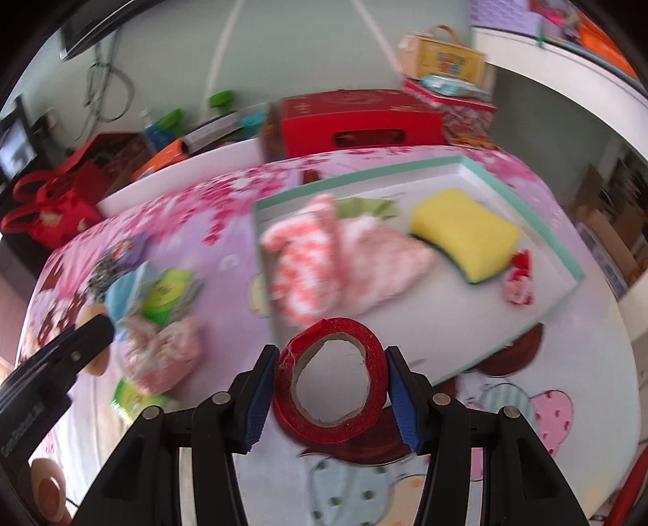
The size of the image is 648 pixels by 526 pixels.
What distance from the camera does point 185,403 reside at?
0.17 metres

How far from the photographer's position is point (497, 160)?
1.071 ft

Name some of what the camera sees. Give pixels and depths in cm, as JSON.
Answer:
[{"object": "red tape roll", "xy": [330, 382], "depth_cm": 17.0}, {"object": "pink drawstring pouch", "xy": [162, 352], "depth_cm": 16.1}]

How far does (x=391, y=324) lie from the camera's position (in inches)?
7.46

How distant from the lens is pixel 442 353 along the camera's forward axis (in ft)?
0.56

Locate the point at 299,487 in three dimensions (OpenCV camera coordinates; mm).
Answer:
(-20, 137, 128)

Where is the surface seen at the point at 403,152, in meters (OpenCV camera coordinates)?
(0.119, -0.212, 0.344)

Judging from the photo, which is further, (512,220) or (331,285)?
(512,220)

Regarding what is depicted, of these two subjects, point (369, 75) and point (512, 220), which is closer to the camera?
point (512, 220)

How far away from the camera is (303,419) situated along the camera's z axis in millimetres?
101

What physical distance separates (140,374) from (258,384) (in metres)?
0.14

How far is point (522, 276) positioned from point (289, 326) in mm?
206

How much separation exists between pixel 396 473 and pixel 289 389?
0.10m

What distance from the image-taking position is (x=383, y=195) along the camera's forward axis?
0.28 metres

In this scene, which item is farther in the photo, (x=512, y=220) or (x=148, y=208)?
(x=148, y=208)

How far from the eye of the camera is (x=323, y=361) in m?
0.18

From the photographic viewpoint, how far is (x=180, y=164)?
35.5cm

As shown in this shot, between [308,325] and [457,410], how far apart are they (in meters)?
0.12
